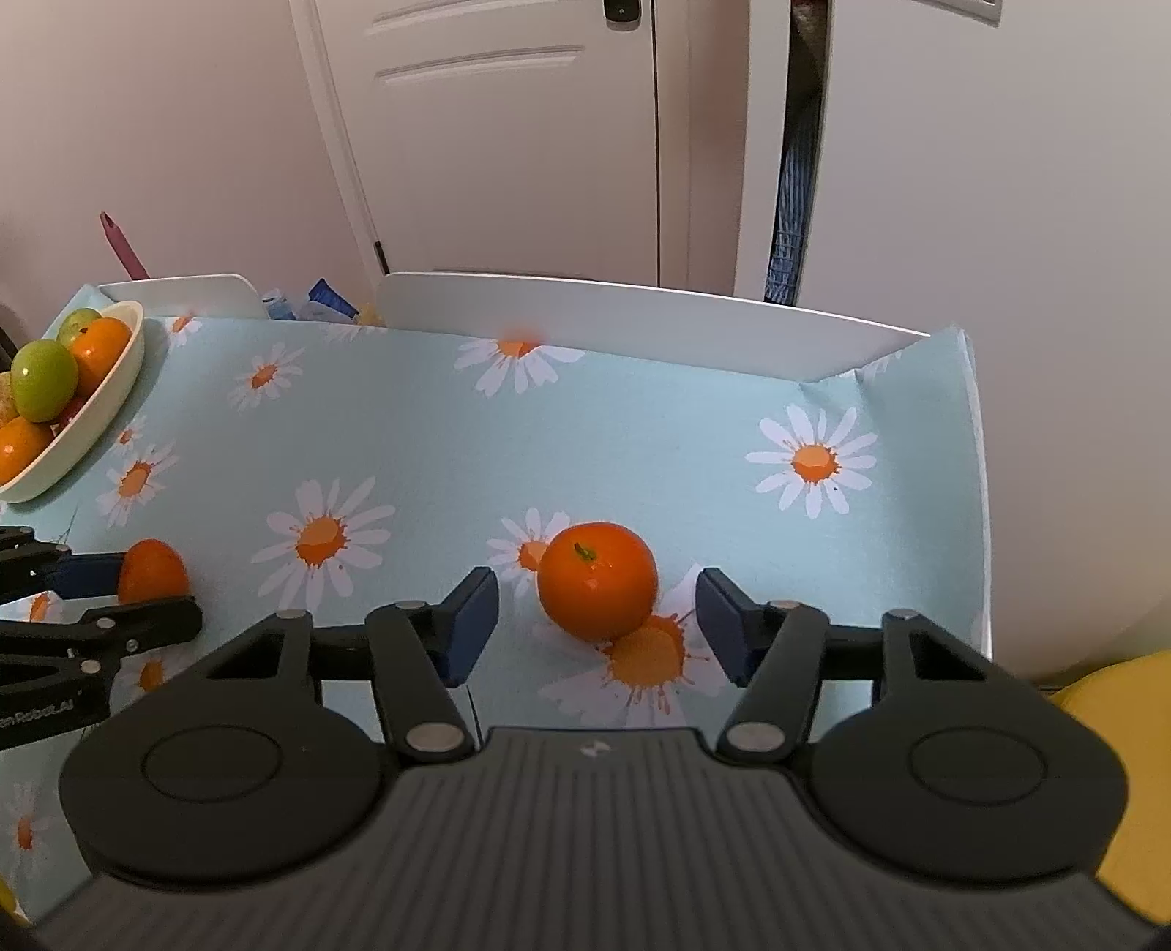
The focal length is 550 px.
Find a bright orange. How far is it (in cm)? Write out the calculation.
Location: (595, 576)
Opposite edges: (538, 588), (657, 575)
Size in pixels = √((657 - 538)² + (588 - 575)²) = 120 px
Physical size ≈ 3.6 cm
Depth = focal length · physical size / size in pixels = 550 · 3.6 / 120 = 16.5 cm
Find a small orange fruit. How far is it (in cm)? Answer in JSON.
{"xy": [152, 573], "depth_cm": 15.5}
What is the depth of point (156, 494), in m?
0.223
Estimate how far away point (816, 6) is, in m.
0.169
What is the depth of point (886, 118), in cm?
19.2
